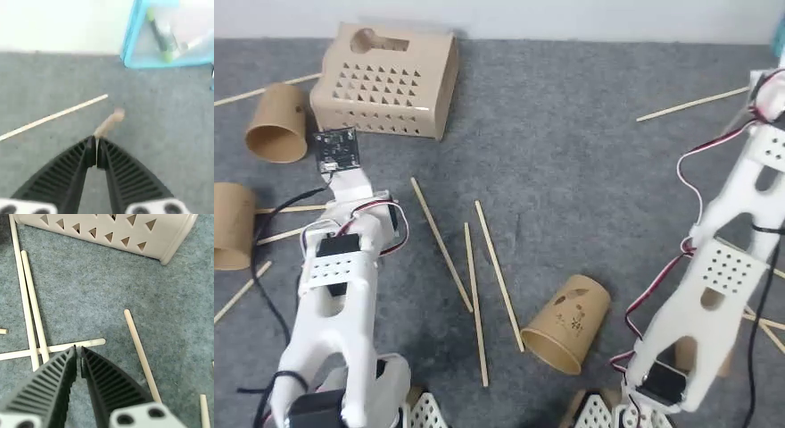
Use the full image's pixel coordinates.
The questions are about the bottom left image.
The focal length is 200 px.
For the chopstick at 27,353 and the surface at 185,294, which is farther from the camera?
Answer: the surface at 185,294
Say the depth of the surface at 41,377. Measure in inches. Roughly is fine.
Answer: 4 in
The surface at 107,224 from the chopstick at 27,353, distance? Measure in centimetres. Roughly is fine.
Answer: 14 cm
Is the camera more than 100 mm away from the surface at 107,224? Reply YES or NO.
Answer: YES
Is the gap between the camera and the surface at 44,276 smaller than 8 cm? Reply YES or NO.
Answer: NO
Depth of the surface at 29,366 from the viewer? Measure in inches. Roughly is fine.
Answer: 7 in
